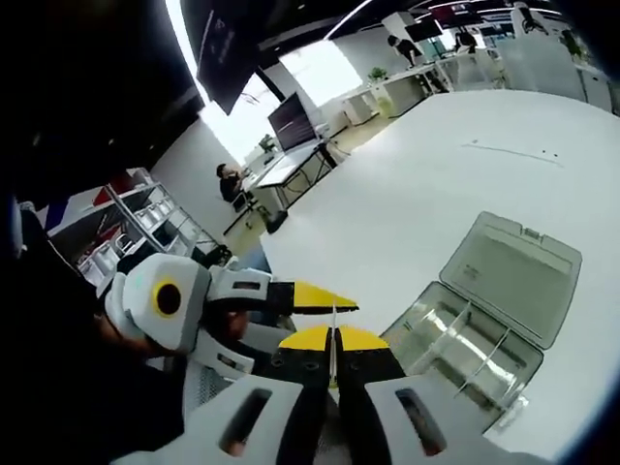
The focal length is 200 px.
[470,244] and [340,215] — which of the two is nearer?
[470,244]

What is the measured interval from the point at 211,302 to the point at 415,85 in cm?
522.5

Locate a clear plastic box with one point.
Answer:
[475,334]

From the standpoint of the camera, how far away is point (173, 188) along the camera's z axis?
3.774 meters

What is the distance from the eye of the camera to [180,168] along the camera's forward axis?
3.690m

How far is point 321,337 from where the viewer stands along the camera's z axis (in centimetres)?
8.9

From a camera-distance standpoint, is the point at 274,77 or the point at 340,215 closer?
the point at 340,215

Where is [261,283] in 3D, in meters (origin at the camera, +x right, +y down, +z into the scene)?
(-0.051, 0.037, 0.155)

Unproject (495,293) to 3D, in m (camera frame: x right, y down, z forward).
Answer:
(0.180, 0.060, 0.155)

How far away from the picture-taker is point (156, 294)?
0.314 feet

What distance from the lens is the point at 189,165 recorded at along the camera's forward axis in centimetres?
374.7

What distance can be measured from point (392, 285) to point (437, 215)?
15.2 centimetres

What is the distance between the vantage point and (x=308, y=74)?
3.859 m

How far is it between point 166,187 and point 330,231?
5.086 metres

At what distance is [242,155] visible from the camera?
4063 millimetres

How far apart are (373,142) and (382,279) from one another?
0.664m

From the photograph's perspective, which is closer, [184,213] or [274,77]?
[184,213]

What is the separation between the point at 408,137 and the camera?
62.3 centimetres
